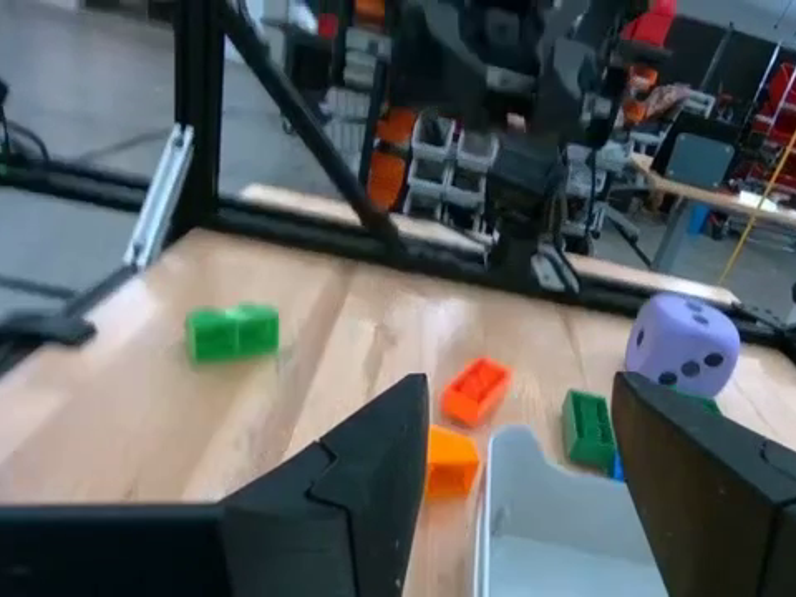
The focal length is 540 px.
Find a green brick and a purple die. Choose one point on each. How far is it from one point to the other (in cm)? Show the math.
Green brick: pixel (584, 413), depth ≈ 41.7 cm
Purple die: pixel (684, 349), depth ≈ 48.0 cm
Difference in the image plane ≈ 11.3 cm
Depth difference = 48.0 - 41.7 = 6.3 cm
Straight-line distance = sqrt(difference in the image plane^2 + depth difference^2) = sqrt(11.3^2 + 6.3^2) = 12.9 cm
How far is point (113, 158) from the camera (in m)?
2.849
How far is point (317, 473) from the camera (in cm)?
6.4
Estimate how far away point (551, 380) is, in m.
0.491
